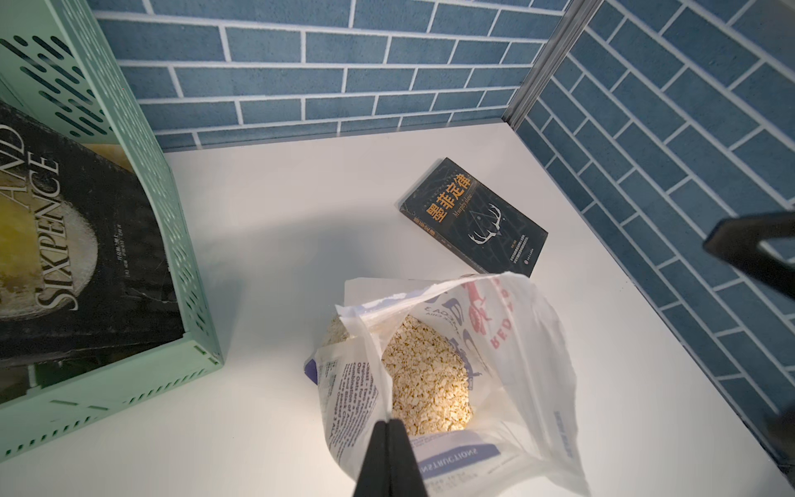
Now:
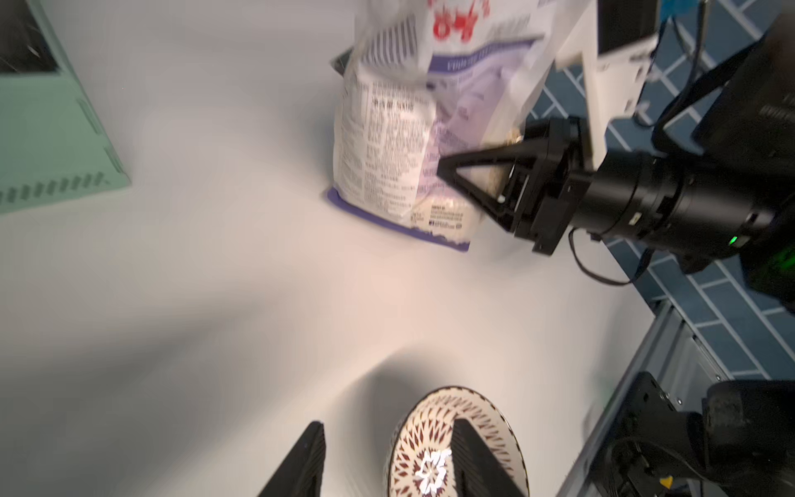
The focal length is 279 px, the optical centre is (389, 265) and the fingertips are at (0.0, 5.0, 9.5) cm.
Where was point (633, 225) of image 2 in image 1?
out of view
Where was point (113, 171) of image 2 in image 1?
[212, 365]
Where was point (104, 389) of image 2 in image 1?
out of view
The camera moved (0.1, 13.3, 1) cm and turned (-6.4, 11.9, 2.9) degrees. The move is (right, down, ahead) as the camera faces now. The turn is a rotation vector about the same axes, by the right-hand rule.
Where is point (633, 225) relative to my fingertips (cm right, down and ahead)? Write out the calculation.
Same point in image 1: out of view, so can't triangulate
Estimated depth ≈ 20.2 cm
Right of the camera = (x - centre x) * depth / focal length = (633 - 389) * 20.2 / 279 = 17.7 cm
Down from the camera = (y - centre y) * depth / focal length = (225 - 265) * 20.2 / 279 = -2.9 cm
Offset = (right, down, depth) - fingertips = (17.7, -2.9, 20.2) - (0.0, 5.0, 9.5) = (17.7, -7.9, 10.7) cm
Between the fingers? no
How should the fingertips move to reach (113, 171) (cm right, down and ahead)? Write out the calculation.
Same point in image 1: (212, 365)
Lens distortion: small
Without the rotation = (212, 365) rotated by (6.4, -11.9, -2.9) degrees = (132, 356)
Parallax in y = 356 - 171 = 185 px
Pixels from centre = 356 - 265 = 91 px
Depth = (focal length * move down - pixels from centre * move ahead) / parallax = (279 * 13.3 - 91 * 1) / 185 = (3710.7 - 91) / 185 = 3619.7 / 185 = 19.6 cm
Right of the camera ≈ -19.3 cm
Down from the camera ≈ -6.3 cm
Offset = (right, down, depth) - fingertips = (-19.3, -6.3, 19.6) - (0.0, 5.0, 9.5) = (-19.3, -11.3, 10.1) cm
Between the fingers? no
